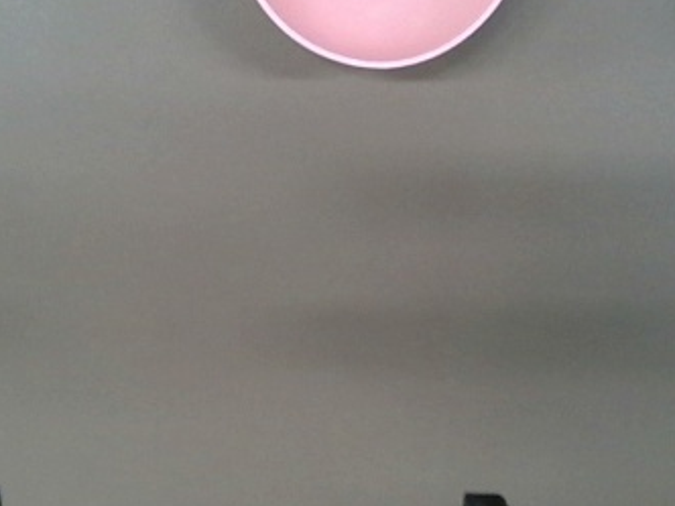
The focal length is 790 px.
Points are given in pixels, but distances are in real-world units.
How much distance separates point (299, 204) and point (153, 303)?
4.13 inches

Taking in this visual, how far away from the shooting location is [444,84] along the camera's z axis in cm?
43.0

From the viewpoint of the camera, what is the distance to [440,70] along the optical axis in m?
0.43

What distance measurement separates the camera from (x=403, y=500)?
0.50m

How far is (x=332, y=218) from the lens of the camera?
1.471ft

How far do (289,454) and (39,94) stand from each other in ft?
0.85

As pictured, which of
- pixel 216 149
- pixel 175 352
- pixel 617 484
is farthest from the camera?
pixel 617 484

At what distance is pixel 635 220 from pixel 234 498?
0.29 meters

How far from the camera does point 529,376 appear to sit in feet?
1.57

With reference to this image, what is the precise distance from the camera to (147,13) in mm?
415

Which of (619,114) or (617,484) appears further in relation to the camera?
(617,484)

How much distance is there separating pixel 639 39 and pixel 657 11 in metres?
0.02

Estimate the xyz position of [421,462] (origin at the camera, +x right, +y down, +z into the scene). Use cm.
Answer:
(5.1, 12.8, 49.1)

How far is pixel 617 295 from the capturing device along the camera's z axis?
46.6 cm

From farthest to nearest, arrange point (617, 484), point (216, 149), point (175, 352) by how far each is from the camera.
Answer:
point (617, 484) → point (175, 352) → point (216, 149)

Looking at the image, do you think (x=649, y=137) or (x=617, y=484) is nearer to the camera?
(x=649, y=137)

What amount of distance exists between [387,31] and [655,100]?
0.16m

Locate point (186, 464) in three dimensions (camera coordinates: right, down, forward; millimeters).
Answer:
(-94, 131, 487)

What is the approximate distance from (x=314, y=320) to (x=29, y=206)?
0.18 meters

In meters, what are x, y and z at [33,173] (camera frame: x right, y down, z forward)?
(-0.173, -0.045, 0.437)

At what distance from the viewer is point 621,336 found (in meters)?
0.47

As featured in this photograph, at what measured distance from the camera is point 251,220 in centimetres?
44.7
